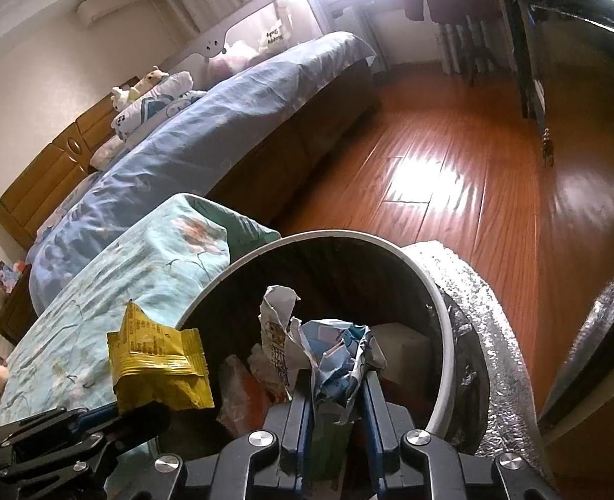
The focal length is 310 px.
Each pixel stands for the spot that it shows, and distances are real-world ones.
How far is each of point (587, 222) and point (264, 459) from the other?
275mm

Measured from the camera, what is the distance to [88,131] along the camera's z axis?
6.869ft

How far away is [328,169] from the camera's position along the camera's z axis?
1322mm

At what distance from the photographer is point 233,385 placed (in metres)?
0.223

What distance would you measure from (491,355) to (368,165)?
101.9cm

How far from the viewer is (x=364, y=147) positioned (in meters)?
1.352

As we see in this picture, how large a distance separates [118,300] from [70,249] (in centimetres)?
46.0

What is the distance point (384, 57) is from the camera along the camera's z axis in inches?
79.69

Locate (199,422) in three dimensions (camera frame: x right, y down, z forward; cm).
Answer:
(-8.3, 12.4, 19.6)

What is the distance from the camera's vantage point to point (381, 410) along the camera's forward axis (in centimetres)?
8.3

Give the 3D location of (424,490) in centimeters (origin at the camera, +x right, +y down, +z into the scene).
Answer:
(2.6, 5.4, 5.2)

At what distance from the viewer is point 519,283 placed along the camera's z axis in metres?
0.592

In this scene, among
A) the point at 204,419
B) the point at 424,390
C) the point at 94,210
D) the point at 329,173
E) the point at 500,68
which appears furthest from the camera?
the point at 500,68

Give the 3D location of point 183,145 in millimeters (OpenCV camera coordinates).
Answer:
(-333, -290, 764)

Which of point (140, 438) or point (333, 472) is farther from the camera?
point (333, 472)

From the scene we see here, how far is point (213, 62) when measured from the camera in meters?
1.952

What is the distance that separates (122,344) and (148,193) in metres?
0.659

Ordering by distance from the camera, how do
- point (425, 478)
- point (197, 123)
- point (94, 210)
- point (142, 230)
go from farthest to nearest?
point (197, 123) → point (94, 210) → point (142, 230) → point (425, 478)

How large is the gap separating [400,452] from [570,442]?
0.238m

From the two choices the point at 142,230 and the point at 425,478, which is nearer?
the point at 425,478

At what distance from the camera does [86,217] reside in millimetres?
610

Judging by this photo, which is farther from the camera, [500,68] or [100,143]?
[100,143]

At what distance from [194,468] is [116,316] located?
246 mm
